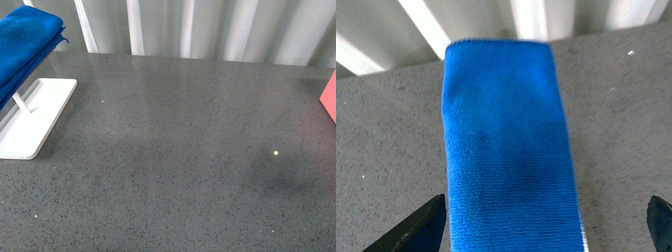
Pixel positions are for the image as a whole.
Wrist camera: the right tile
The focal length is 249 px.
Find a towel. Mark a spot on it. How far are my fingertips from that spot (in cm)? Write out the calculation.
Where the fingertips would meet: at (543, 205), depth ~ 10.2 cm
Towel: at (510, 175), depth ~ 17.1 cm
Ahead = object depth - fingertip depth = 17.1 - 10.2 = 6.9 cm
Right of the fingertips ~ -1.7 cm
Down from the fingertips ~ -0.6 cm
Total distance = sqrt(ahead**2 + right**2 + down**2) = sqrt(6.9**2 + (-1.7)**2 + (-0.6)**2) = 7.1 cm
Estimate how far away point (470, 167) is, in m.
0.17
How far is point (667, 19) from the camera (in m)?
0.39
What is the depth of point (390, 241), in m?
0.07
